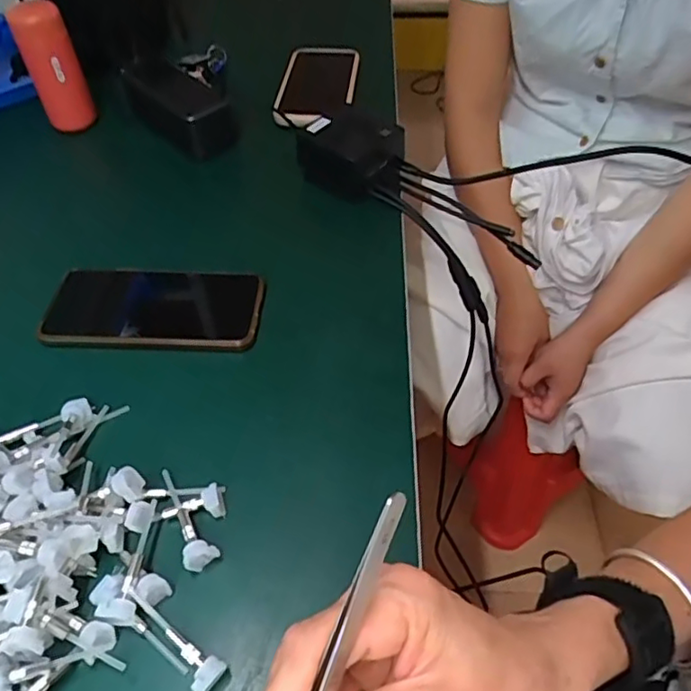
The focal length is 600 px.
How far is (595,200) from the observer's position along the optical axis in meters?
0.742

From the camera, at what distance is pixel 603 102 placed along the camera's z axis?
68.7cm

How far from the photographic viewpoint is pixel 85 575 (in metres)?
0.339

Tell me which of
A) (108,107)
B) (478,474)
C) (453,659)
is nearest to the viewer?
(453,659)

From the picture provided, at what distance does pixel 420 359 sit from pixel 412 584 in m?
0.483

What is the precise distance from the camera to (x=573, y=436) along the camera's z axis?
2.445 feet

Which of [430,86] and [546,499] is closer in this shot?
[546,499]

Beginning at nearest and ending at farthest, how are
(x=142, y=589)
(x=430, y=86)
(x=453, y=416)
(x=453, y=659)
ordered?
(x=453, y=659)
(x=142, y=589)
(x=453, y=416)
(x=430, y=86)

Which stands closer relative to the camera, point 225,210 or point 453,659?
point 453,659

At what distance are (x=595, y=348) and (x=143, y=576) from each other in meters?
0.590

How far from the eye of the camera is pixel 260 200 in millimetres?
600

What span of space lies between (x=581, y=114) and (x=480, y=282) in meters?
0.222

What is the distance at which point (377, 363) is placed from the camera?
448 mm

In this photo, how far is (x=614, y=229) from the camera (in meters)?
0.719

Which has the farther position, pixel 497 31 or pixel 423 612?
pixel 497 31

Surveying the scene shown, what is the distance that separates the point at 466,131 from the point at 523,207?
4.43 inches

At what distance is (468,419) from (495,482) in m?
0.339

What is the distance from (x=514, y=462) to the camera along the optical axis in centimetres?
100.9

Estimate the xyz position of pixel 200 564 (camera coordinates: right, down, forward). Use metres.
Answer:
(-0.082, 0.124, 0.338)

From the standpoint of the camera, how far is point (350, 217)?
56.0 centimetres

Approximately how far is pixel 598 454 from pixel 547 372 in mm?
111

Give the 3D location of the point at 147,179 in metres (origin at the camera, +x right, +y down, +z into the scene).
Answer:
(-0.210, -0.176, 0.632)

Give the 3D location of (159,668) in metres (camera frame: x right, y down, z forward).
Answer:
(-0.096, 0.167, 0.309)
